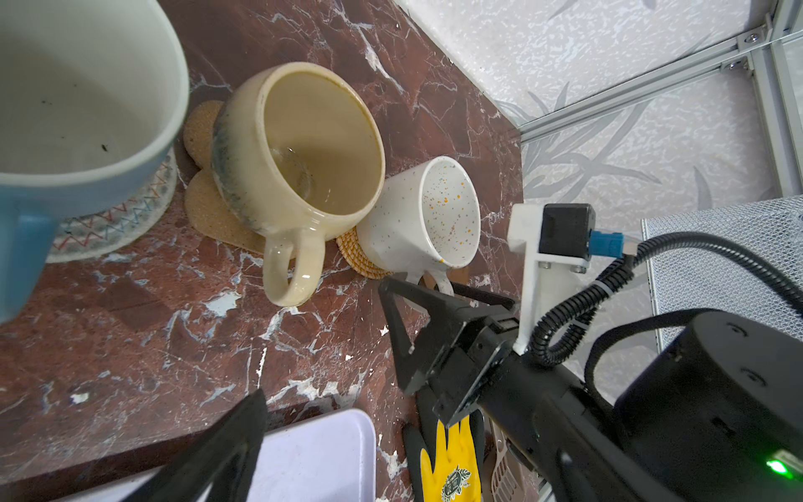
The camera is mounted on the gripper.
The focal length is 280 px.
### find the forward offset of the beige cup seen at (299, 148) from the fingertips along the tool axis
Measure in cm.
~18.5 cm

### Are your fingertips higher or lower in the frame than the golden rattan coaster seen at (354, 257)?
lower

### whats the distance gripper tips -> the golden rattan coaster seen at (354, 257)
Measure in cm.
~19.7 cm

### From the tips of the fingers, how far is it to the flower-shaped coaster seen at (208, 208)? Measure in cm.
~18.3 cm

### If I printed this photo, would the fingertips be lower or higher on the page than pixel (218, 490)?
higher

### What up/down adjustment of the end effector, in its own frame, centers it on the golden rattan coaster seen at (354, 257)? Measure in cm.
down 4.4 cm

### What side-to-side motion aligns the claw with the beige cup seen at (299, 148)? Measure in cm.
left 8.0 cm

